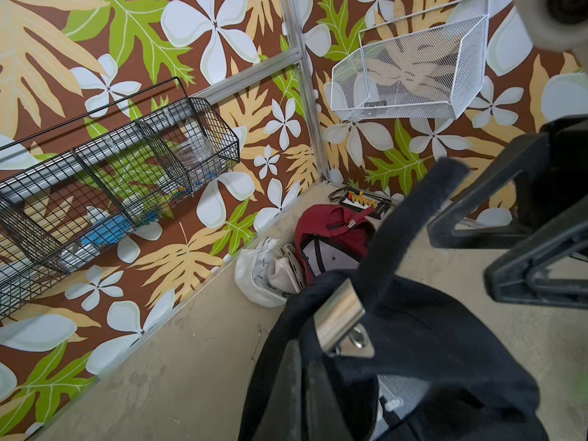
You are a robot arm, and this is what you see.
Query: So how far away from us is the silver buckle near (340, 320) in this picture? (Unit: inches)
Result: It's 3.3 inches away.
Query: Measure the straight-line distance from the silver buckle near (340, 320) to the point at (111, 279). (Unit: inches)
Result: It comes to 25.4 inches.
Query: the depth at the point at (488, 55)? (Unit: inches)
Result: Maybe 16.8 inches.
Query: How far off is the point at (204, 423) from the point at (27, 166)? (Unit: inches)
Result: Roughly 19.8 inches.
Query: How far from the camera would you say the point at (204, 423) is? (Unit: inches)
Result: 17.5 inches, roughly.
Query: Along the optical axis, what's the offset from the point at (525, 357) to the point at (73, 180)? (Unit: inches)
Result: Roughly 3.6 inches.
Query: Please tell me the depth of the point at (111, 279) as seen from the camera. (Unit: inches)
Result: The camera is 22.3 inches from the point at (111, 279).
